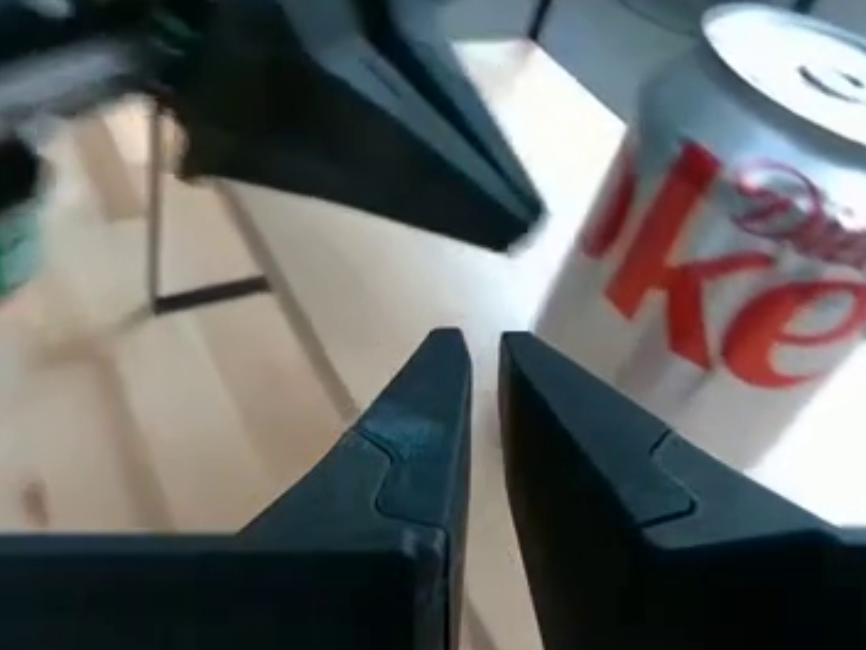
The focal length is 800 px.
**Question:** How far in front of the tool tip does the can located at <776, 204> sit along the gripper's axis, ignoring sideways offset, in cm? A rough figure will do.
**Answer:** ~4 cm

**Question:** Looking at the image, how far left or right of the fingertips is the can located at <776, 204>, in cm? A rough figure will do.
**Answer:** 5 cm to the right

